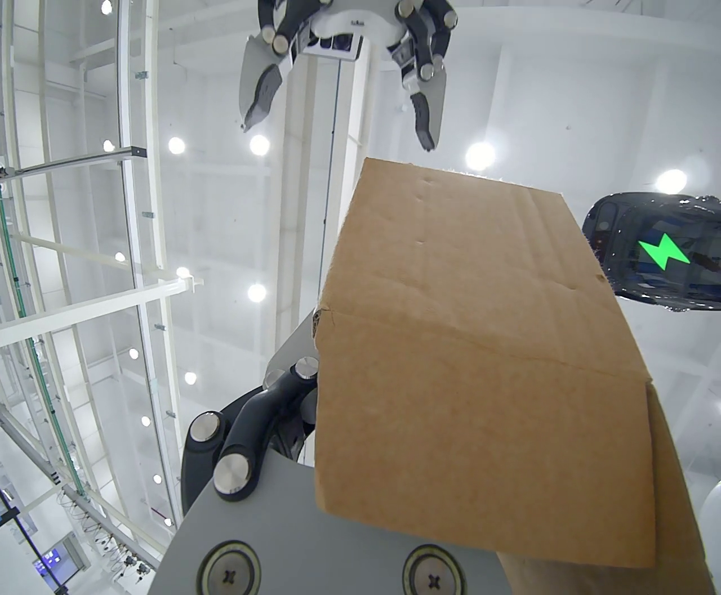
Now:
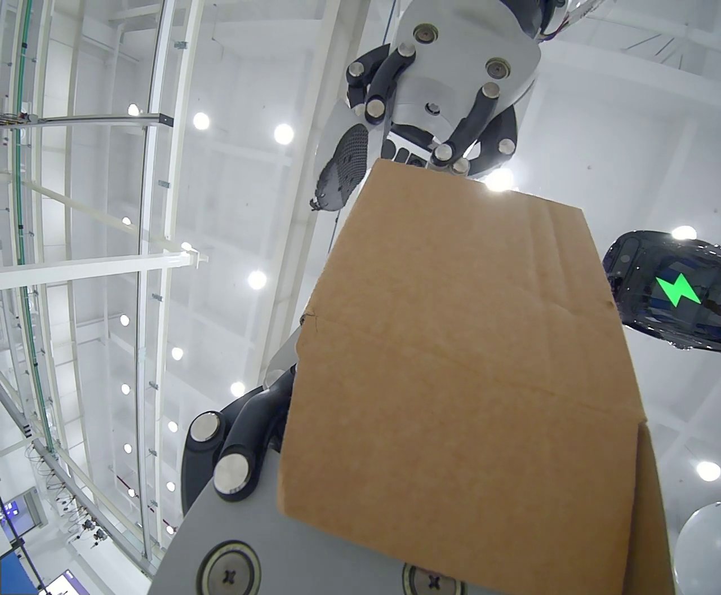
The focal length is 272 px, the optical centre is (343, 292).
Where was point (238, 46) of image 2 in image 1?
[200, 66]
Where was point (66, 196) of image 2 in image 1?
[57, 242]
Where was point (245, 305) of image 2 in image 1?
[250, 320]
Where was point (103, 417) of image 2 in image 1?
[128, 452]
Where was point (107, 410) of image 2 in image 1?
[131, 445]
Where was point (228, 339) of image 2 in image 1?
[238, 357]
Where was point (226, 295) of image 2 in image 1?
[229, 314]
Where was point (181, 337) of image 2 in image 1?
[192, 362]
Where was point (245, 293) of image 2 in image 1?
[247, 308]
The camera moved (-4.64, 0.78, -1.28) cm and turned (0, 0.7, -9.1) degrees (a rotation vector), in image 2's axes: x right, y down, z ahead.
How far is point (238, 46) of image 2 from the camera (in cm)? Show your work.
Match in image 1: (200, 66)
Lens distortion: too large to triangulate
Depth ≈ 327.7 cm
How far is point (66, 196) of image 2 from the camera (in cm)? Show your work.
Match in image 1: (57, 242)
Lens distortion: too large to triangulate
Depth ≈ 423.1 cm
